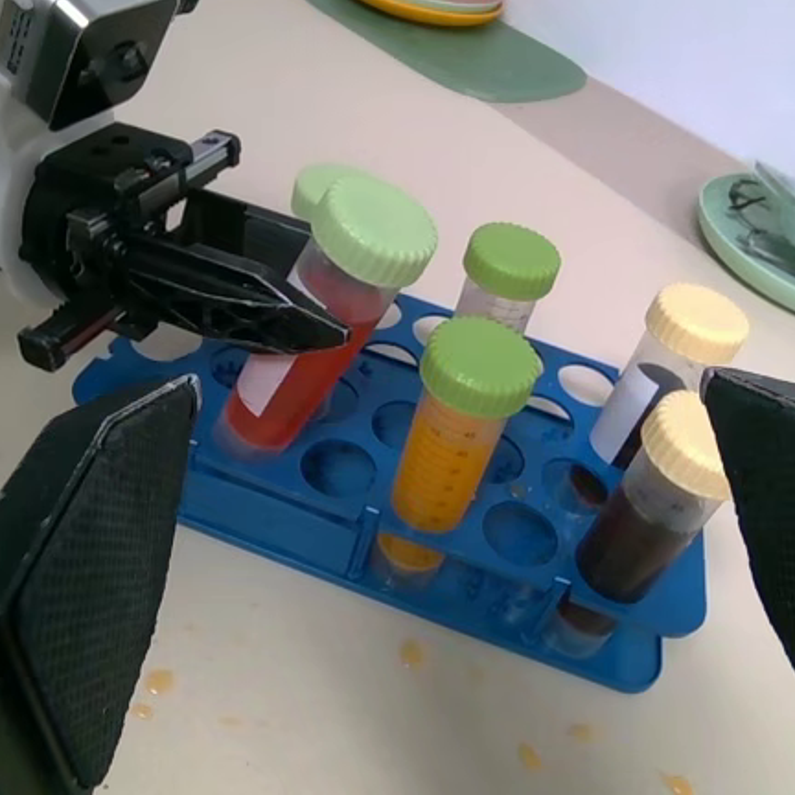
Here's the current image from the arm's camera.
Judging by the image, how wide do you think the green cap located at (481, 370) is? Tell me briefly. The width across the green cap located at (481, 370) works out to 0.032 m.
